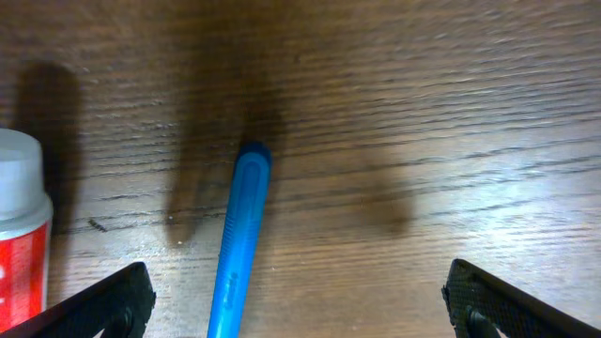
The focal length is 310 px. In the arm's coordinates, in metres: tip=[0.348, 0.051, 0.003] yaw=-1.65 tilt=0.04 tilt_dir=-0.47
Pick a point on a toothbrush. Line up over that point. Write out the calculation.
Toothbrush: at (254, 162)
Going straight down, the gripper lands at: (298, 248)
Offset right in the image: about -0.012 m
Offset up in the image: about 0.038 m
Image right, in the arm's axes = (cos(yaw), sin(yaw)) = (cos(-1.65), sin(-1.65)) = (-0.079, -0.997)
Image up, in the arm's axes = (-sin(yaw), cos(yaw)) = (0.997, -0.079)
Move = offset right * image right + offset up * image up = -0.012 * (-0.079, -0.997) + 0.038 * (0.997, -0.079) = (0.039, 0.009) m
New position = tip + move = (0.348, 0.051) + (0.039, 0.009) = (0.387, 0.060) m
Length of the move = sqrt(0.039^2 + 0.009^2) = 0.040 m
Lined up already (within 0.02 m)? 0.040 >= 0.02, so no
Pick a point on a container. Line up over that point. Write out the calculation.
Container: at (25, 205)
Going straight down, the gripper lands at: (298, 248)
Offset right in the image: about -0.073 m
Offset up in the image: about 0.027 m
Image right, in the arm's axes = (cos(yaw), sin(yaw)) = (cos(-1.65), sin(-1.65)) = (-0.079, -0.997)
Image up, in the arm's axes = (-sin(yaw), cos(yaw)) = (0.997, -0.079)
Move = offset right * image right + offset up * image up = -0.073 * (-0.079, -0.997) + 0.027 * (0.997, -0.079) = (0.033, 0.071) m
New position = tip + move = (0.348, 0.051) + (0.033, 0.071) = (0.381, 0.122) m
Length of the move = sqrt(0.033^2 + 0.071^2) = 0.078 m
Lined up already (within 0.02 m)? 0.078 >= 0.02, so no
